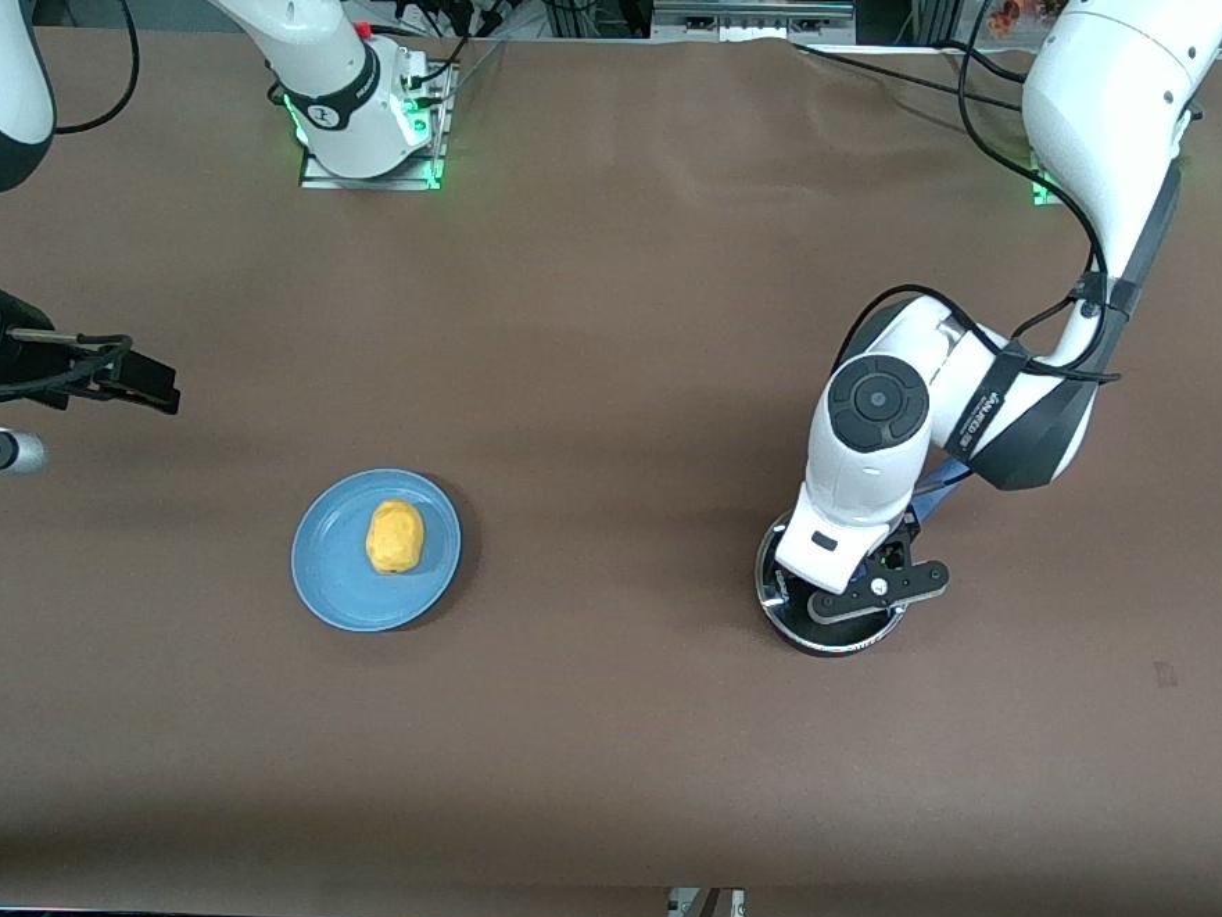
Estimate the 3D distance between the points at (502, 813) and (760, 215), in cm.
81.9
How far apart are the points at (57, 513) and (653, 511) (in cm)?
72.9
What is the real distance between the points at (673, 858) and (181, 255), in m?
1.017
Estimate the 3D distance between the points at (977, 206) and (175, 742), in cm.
119.9
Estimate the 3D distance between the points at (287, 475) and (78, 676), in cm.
32.0
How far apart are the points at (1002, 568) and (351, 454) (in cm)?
81.1
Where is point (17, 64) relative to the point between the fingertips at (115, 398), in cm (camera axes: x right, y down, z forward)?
12.1, -15.0, -25.6
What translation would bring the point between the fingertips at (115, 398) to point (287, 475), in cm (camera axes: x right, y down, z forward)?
-4.6, 5.2, 38.2
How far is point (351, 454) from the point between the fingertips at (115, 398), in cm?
39.3
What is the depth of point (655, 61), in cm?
131.0
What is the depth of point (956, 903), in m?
0.966
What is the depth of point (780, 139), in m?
1.264
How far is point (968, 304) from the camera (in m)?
1.195
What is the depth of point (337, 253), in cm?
122.2
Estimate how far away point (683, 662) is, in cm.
104.6
